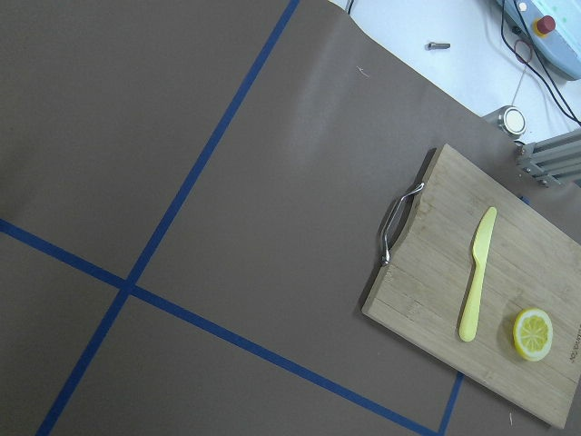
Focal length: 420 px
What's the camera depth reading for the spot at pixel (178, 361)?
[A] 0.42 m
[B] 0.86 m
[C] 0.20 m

A

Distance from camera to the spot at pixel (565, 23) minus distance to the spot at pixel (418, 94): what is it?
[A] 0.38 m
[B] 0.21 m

B

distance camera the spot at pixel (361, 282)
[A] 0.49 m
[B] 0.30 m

A

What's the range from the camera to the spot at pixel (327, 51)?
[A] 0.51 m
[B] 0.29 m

A

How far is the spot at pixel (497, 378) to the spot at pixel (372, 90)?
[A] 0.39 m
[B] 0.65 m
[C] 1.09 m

A

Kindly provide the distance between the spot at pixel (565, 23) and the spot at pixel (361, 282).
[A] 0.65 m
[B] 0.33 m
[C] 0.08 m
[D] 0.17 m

A

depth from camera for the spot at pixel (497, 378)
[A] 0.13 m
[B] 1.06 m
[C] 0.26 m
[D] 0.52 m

D

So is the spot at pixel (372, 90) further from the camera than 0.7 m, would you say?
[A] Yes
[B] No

B

